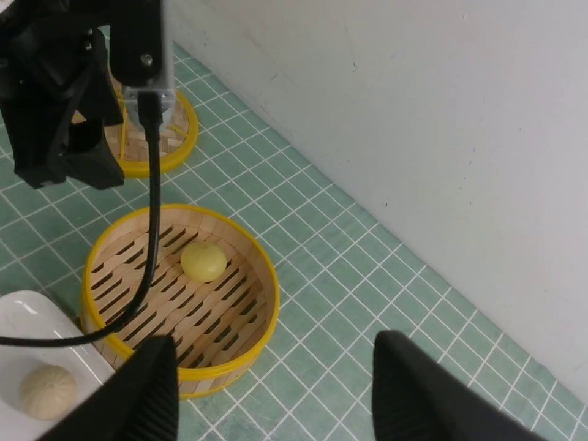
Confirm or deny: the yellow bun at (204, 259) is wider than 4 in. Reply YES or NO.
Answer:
NO.
